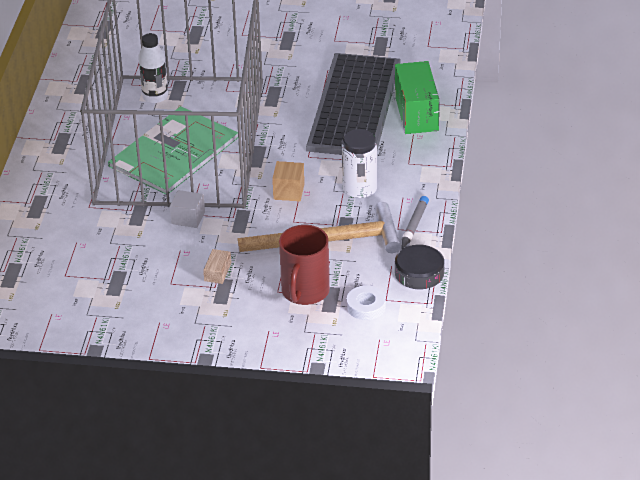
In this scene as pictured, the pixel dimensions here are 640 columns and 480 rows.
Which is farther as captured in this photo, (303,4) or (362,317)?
(303,4)

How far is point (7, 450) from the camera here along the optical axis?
324.3 cm

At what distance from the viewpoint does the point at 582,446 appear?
3977 millimetres

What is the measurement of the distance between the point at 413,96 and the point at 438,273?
0.442 meters

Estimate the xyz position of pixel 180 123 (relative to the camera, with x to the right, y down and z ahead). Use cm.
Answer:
(-26.2, -21.9, 378.1)

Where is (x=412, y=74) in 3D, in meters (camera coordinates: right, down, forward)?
(0.173, -0.310, 3.776)

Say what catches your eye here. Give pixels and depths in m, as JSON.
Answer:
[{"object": "jar", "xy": [359, 163], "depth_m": 3.562}, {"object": "block", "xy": [217, 266], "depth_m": 3.448}]

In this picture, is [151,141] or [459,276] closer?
[151,141]

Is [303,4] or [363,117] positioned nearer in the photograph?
[363,117]

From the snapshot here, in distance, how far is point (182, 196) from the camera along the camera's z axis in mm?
3569

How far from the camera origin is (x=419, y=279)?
3413 millimetres

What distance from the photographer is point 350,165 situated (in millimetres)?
3571

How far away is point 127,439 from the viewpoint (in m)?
3.187

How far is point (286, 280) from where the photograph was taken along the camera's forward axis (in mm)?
3394

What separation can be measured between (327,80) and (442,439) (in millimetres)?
750

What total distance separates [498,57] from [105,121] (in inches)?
55.06

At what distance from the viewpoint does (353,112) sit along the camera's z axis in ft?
12.424

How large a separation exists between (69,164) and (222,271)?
44.7 cm
